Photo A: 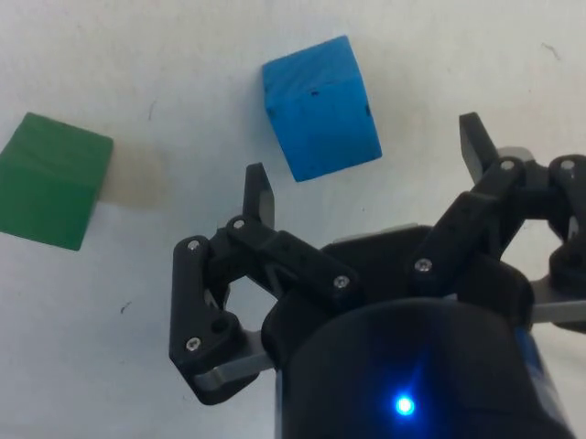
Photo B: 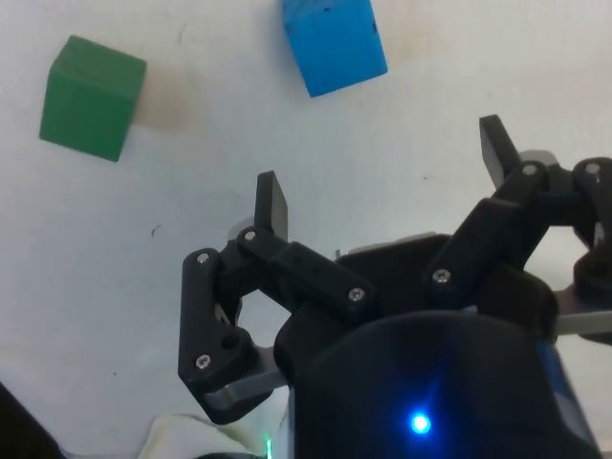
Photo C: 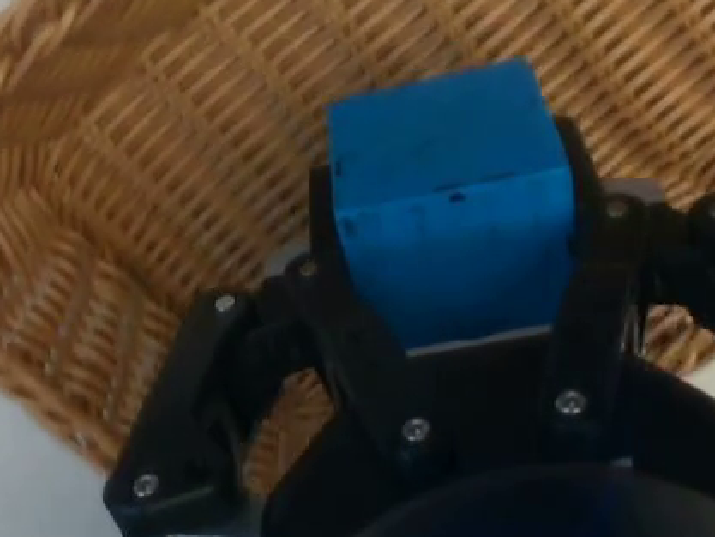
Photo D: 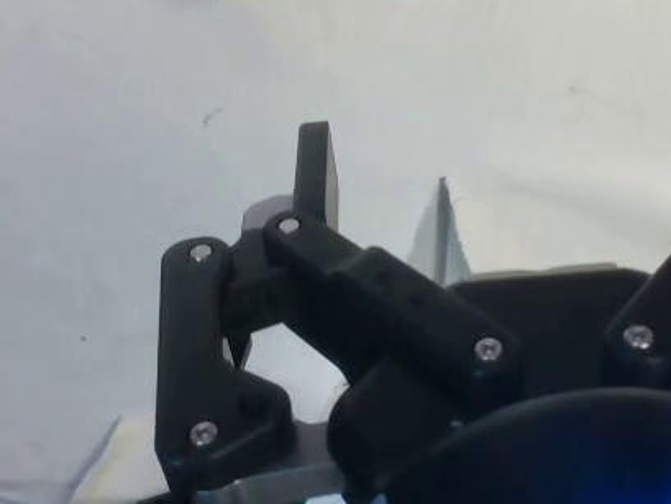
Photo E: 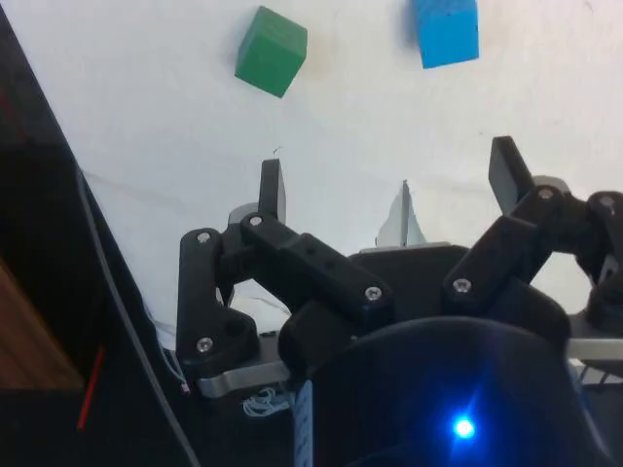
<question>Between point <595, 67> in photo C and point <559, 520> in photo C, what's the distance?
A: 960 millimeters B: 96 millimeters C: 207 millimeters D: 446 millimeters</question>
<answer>C</answer>
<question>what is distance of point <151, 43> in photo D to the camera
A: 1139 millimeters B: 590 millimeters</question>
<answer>B</answer>
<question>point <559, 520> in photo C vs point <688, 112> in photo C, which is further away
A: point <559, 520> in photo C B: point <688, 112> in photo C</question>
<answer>B</answer>
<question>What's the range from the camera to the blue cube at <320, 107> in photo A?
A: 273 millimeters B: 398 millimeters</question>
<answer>A</answer>
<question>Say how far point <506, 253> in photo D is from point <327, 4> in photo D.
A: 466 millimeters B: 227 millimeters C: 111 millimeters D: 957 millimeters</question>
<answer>B</answer>
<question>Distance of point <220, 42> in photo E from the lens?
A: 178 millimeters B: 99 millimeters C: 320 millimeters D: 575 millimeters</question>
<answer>D</answer>
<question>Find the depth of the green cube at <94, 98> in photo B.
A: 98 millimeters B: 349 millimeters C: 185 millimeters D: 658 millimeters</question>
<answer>B</answer>
